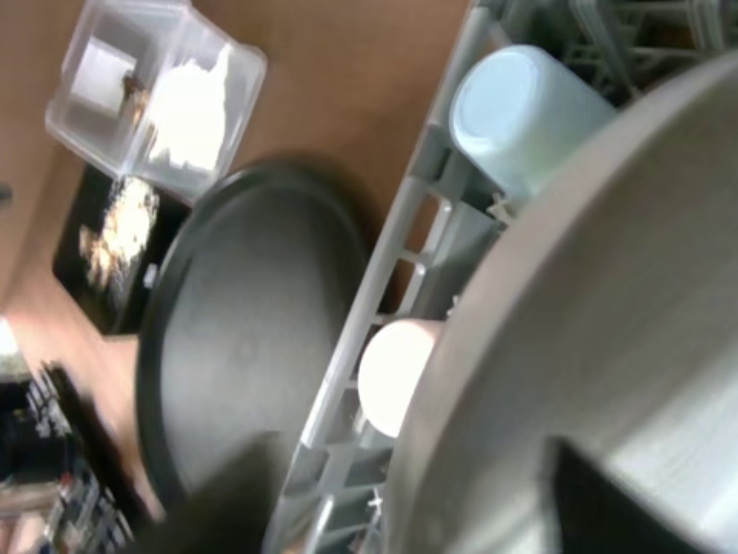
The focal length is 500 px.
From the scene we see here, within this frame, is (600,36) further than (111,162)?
No

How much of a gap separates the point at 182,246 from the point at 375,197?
278mm

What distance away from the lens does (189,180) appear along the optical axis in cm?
60.4

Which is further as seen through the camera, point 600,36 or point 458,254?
point 458,254

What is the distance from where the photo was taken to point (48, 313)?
872 mm

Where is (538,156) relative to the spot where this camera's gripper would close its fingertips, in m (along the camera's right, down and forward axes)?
(0.072, -0.091, 0.134)

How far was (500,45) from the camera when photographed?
0.270 meters

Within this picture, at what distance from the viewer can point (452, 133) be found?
25.7 centimetres

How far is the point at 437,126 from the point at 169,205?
0.440m

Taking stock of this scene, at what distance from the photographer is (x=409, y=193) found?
10.45 inches

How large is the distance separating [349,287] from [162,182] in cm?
32.6

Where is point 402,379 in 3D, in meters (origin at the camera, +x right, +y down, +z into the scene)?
(0.016, 0.049, 0.241)

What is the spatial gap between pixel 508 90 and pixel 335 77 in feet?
0.991

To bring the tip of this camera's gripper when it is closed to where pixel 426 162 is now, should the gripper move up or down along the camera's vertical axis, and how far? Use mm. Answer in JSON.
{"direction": "up", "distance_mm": 96}

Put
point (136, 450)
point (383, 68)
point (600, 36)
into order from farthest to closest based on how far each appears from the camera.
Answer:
point (136, 450) → point (383, 68) → point (600, 36)

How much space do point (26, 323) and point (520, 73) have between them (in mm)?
989

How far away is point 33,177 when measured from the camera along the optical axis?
101.4cm

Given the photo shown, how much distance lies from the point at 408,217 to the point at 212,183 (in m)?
0.377

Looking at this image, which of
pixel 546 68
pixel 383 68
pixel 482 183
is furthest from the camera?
pixel 383 68

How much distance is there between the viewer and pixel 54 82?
38.61 inches

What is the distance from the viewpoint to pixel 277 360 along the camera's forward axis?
460 mm

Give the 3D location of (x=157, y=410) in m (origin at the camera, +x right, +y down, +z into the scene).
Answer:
(-0.235, 0.149, 0.577)

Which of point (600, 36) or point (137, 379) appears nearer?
point (600, 36)

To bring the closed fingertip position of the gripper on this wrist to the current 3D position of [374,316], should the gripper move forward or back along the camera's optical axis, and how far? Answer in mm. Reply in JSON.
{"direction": "forward", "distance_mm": 181}

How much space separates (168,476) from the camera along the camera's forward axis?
1.754 ft

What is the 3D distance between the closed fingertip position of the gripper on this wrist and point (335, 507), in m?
0.243

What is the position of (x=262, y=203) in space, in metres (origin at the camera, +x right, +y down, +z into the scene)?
(-0.109, -0.075, 0.525)
